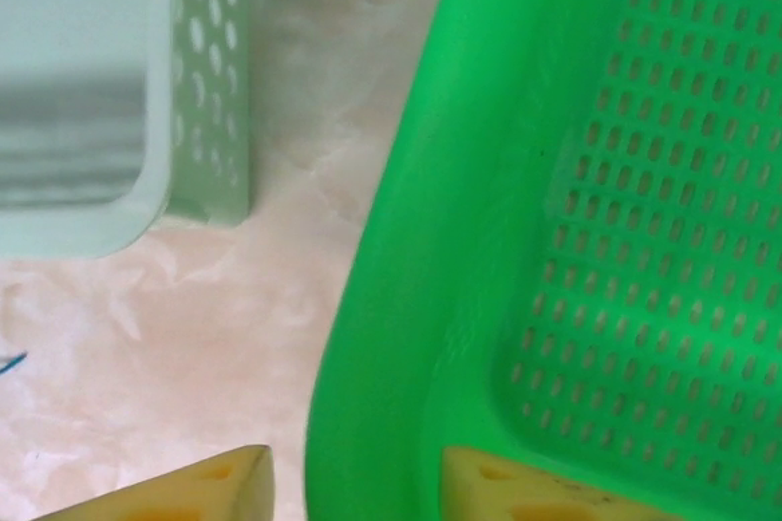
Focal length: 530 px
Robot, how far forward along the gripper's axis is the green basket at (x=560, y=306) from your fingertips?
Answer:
Around 7.9 centimeters to go.
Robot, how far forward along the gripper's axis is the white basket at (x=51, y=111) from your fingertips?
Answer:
Around 13.4 centimeters to go.
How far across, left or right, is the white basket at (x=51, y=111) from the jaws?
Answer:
It comes to 11.3 centimeters left.
